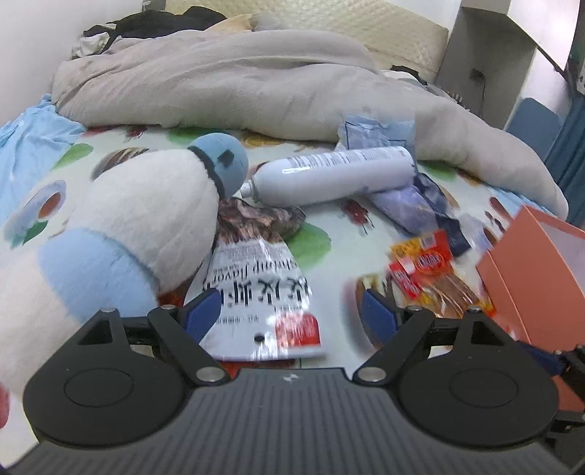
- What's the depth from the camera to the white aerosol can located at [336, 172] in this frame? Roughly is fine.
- around 31 centimetres
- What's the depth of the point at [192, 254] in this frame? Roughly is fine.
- around 18 centimetres
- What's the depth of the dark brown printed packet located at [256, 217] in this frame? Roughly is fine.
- around 25 centimetres
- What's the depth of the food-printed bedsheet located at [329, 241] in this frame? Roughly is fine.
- around 30 centimetres
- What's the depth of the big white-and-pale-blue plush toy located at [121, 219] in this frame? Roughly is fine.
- around 14 centimetres
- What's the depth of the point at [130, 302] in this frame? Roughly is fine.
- around 12 centimetres
